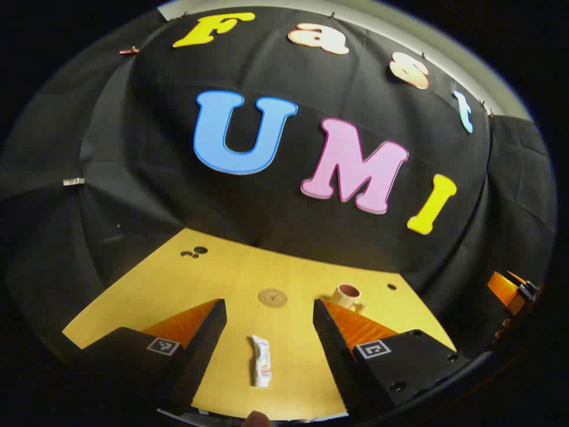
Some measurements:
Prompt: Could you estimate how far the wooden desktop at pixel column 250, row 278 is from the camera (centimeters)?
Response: 56.8 centimeters

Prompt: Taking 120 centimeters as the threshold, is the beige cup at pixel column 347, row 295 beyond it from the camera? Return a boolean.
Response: False

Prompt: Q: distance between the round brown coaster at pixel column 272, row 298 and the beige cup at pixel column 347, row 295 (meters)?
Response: 0.222 meters

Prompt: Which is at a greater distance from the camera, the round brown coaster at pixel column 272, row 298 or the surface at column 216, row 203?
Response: The surface at column 216, row 203

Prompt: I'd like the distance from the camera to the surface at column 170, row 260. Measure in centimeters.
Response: 50.6 centimeters

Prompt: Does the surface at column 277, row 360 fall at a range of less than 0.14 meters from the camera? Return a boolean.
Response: False

